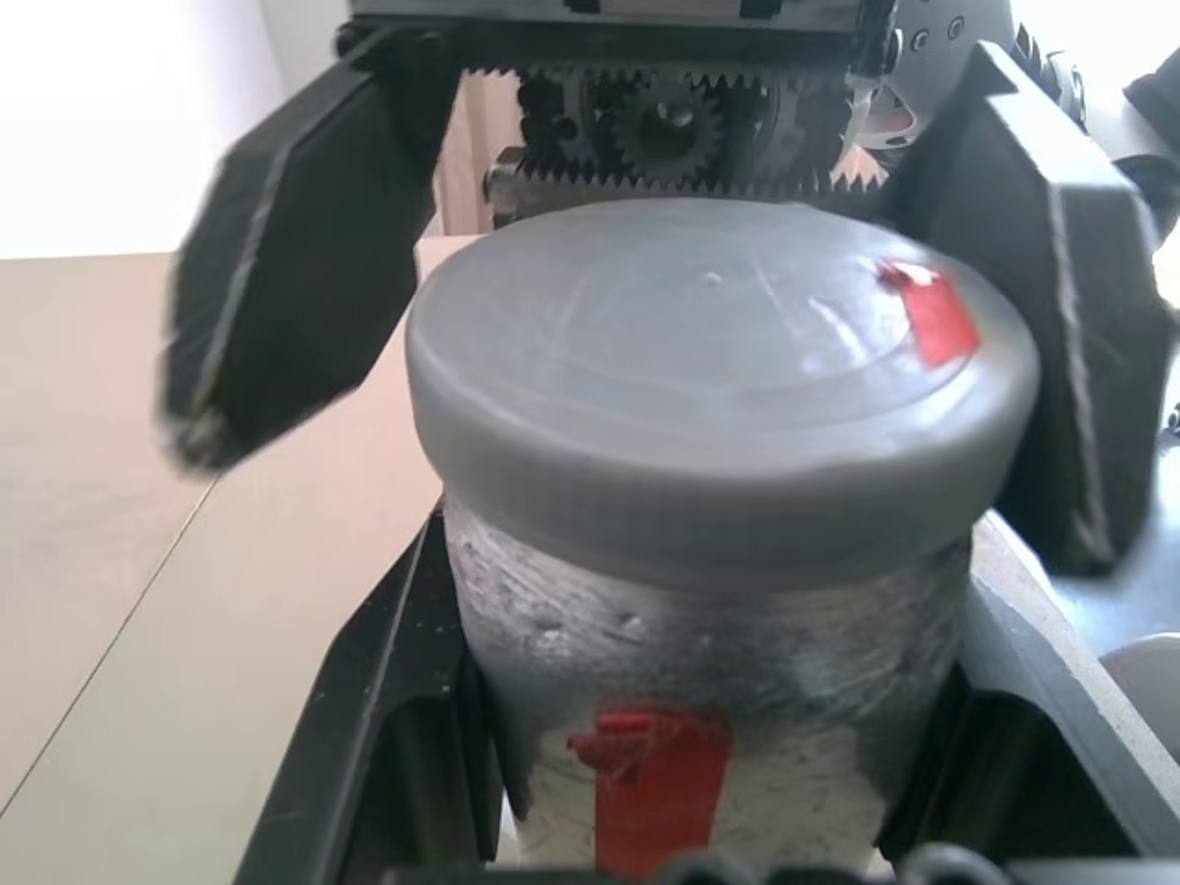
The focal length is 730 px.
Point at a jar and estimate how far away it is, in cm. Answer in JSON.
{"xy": [710, 740], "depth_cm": 5.7}
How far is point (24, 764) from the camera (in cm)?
24.5
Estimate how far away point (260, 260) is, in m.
0.061
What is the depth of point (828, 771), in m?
0.060
